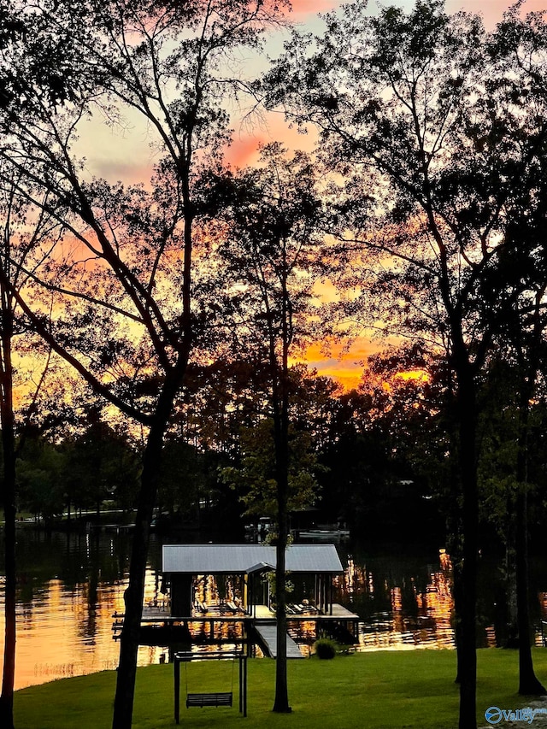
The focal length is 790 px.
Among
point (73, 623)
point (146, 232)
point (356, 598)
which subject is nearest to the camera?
point (146, 232)

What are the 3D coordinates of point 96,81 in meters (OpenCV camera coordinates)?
(-3.65, -5.83, 16.36)

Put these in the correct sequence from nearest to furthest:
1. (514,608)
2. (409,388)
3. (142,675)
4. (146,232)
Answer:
1. (146,232)
2. (409,388)
3. (142,675)
4. (514,608)

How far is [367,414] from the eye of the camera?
22766 mm

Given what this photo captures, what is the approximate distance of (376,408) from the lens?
20672 mm

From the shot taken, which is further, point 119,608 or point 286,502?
point 119,608

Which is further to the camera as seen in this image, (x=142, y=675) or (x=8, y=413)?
(x=142, y=675)

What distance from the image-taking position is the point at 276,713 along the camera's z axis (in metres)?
19.7

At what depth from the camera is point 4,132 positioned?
1543 cm

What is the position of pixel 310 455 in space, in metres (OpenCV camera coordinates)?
(1.03, 2.51, 22.02)

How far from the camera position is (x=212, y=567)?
4212cm

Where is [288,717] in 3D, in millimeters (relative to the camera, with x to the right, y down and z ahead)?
(359, 8469, 19047)

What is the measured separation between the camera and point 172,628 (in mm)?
38562

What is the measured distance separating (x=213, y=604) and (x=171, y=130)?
3472cm

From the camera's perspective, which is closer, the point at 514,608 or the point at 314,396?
the point at 314,396

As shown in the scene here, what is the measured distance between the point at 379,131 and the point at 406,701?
13.8 m

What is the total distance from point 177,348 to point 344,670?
15.6 m

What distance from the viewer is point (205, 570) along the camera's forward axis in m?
41.8

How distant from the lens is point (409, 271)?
703 inches

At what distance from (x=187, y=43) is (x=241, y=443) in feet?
34.8

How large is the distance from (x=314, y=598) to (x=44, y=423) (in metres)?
30.8

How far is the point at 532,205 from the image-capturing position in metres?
15.6

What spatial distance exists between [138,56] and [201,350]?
627 cm
